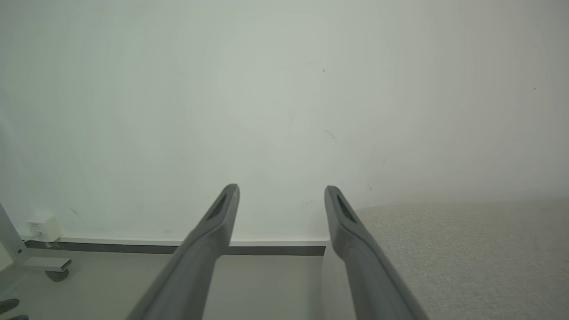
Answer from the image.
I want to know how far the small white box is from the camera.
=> Depth: 28.9 inches.
